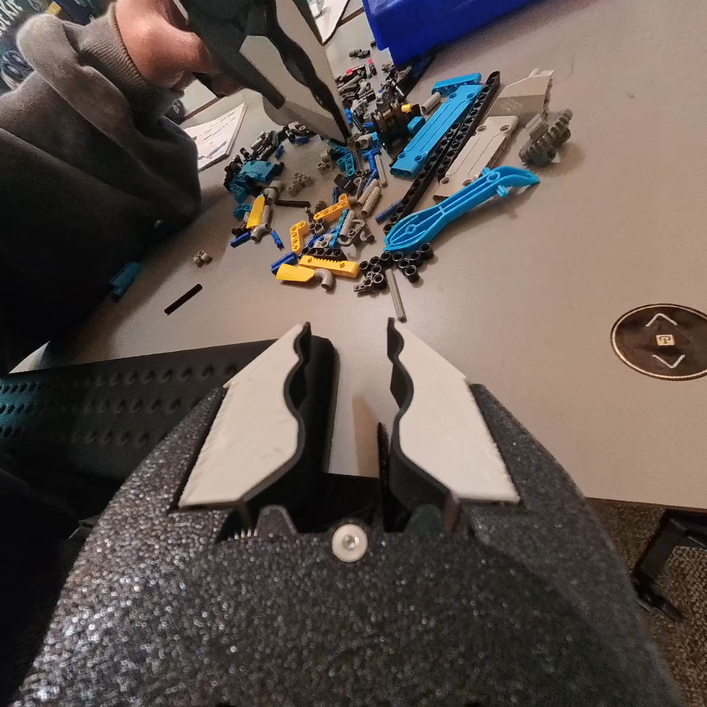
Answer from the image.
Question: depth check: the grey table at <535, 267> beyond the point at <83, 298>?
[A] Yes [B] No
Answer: B

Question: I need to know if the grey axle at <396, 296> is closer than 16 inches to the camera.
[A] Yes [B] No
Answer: A

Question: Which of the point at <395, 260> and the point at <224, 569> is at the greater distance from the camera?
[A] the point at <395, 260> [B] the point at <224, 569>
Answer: A

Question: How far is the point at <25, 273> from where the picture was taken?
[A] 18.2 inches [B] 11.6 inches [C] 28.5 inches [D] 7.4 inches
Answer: B

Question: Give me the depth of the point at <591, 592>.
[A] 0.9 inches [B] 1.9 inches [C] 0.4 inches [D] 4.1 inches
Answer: B

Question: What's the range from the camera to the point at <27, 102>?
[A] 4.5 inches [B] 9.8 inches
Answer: B

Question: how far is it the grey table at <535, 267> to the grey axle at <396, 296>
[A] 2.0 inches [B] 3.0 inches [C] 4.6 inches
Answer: B

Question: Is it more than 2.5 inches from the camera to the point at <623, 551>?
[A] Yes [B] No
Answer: A

